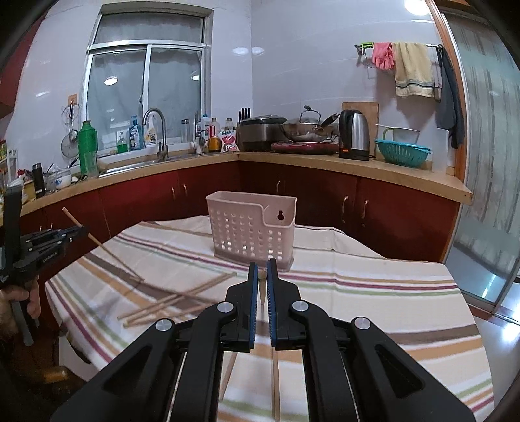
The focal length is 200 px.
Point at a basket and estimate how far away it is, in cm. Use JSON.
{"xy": [252, 226], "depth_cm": 38.2}
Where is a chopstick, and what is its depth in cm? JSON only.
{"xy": [139, 279], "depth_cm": 36.7}
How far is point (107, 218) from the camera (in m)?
0.718
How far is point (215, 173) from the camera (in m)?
1.046
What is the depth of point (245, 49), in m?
1.425
